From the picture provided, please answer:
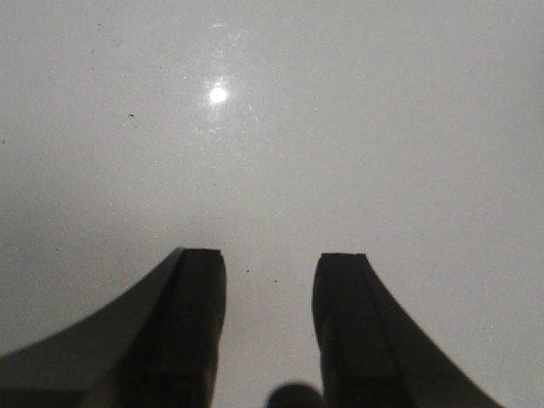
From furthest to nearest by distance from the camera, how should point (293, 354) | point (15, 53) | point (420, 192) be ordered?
1. point (15, 53)
2. point (420, 192)
3. point (293, 354)

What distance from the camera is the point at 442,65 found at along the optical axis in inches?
10.72

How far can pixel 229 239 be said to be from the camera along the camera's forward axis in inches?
9.08

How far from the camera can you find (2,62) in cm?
26.2

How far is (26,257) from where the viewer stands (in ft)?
0.735

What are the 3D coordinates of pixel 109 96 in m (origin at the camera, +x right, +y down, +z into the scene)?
(-0.100, -0.054, 0.257)

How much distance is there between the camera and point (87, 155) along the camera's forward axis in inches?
9.60

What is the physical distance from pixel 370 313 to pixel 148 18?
254mm

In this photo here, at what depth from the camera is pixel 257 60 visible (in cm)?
26.9

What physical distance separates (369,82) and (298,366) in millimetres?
173

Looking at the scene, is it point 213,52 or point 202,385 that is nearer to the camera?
point 202,385

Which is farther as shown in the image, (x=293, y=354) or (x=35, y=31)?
(x=35, y=31)

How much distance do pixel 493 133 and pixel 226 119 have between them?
163 mm

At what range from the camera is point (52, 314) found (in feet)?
0.706

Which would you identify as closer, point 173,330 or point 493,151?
point 173,330

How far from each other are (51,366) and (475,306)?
0.216 metres

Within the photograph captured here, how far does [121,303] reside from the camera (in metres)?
0.085

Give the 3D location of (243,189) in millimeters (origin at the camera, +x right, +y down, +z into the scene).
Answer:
(-17, 3, 240)

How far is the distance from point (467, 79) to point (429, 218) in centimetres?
9.9

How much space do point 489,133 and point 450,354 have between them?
132 mm

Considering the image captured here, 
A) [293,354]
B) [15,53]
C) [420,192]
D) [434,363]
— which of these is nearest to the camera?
[434,363]

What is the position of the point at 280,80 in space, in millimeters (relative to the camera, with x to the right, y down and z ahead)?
(5, -66, 264)

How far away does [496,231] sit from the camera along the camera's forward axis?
0.779 ft
